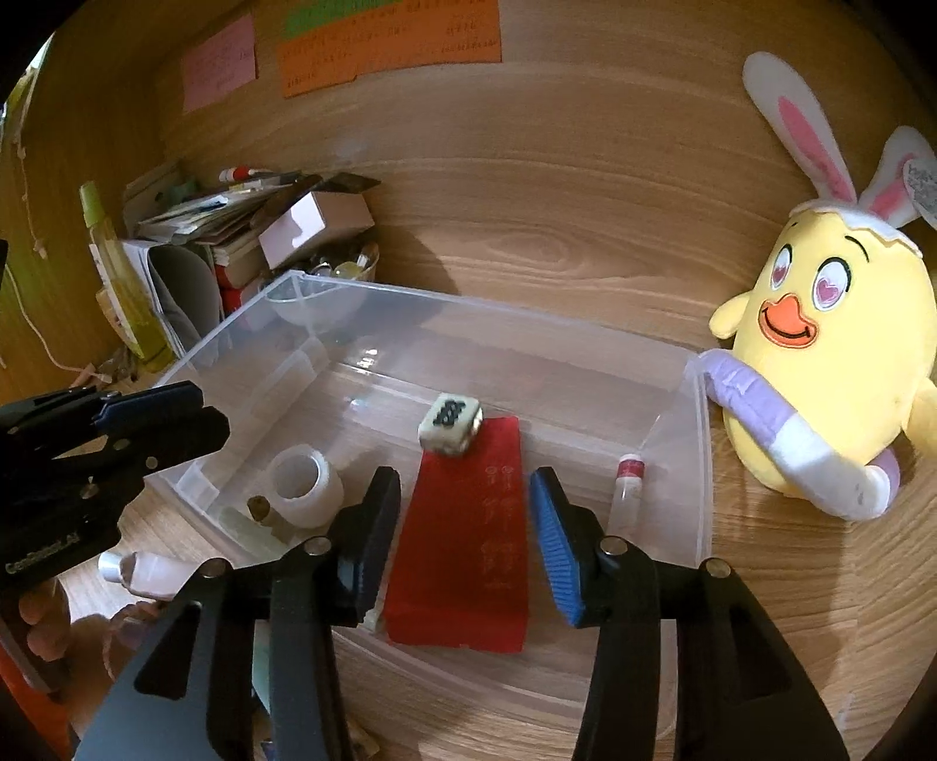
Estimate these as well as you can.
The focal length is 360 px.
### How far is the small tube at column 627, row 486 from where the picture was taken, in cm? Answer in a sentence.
The small tube at column 627, row 486 is at a depth of 16.7cm.

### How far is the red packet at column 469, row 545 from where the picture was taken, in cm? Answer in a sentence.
The red packet at column 469, row 545 is at a depth of 14.3cm.

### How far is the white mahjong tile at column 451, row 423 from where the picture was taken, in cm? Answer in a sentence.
The white mahjong tile at column 451, row 423 is at a depth of 19.8cm.

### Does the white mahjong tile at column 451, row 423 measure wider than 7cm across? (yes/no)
No.

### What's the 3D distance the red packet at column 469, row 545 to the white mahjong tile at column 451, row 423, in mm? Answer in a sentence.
The segment joining the red packet at column 469, row 545 and the white mahjong tile at column 451, row 423 has a length of 73mm.

